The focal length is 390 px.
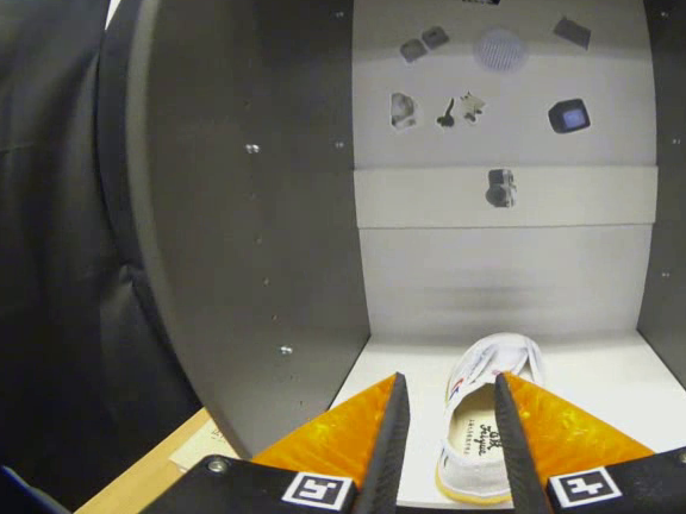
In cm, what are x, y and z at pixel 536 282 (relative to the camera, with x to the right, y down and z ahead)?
(22.1, 3.8, 41.2)

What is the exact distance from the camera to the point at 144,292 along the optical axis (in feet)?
3.04

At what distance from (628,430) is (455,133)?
38.8 cm

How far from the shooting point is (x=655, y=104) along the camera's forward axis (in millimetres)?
299

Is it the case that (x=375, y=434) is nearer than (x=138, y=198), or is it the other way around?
(x=375, y=434)

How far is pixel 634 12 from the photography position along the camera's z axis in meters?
0.27

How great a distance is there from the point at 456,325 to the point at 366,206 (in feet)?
0.65

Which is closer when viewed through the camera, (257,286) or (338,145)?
(257,286)

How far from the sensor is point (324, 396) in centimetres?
35.2

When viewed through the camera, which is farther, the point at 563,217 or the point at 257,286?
the point at 563,217

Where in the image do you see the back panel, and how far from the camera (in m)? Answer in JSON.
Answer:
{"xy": [501, 249], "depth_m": 0.414}

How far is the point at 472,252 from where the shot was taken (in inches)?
16.81

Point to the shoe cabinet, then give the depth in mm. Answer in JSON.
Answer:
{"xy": [239, 165], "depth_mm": 240}

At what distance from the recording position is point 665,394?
261 mm

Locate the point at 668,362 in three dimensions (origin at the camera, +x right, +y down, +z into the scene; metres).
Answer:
(0.331, 0.146, 0.296)

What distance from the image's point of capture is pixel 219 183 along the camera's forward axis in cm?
22.5

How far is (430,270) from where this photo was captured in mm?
449

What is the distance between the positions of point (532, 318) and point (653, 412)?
205 mm

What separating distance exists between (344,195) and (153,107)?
274mm

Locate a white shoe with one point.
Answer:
[480,427]
